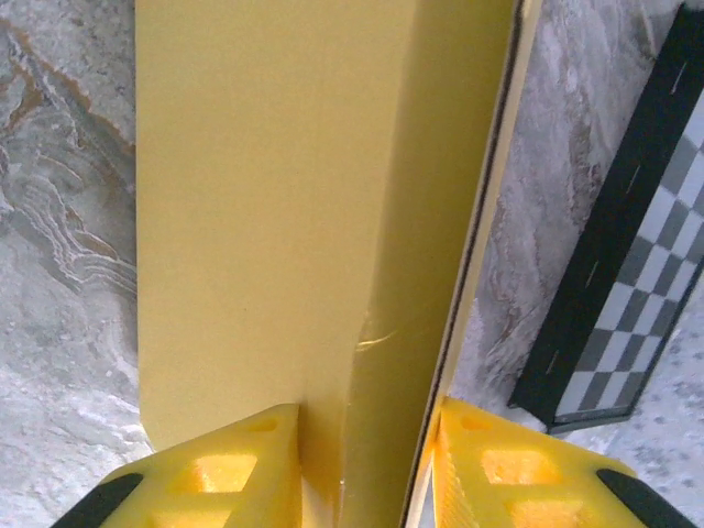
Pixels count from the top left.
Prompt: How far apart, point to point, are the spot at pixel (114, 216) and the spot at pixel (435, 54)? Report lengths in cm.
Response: 14.6 cm.

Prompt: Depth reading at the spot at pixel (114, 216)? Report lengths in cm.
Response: 16.4 cm.

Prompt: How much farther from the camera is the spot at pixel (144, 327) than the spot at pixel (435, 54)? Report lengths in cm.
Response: 11.0 cm.

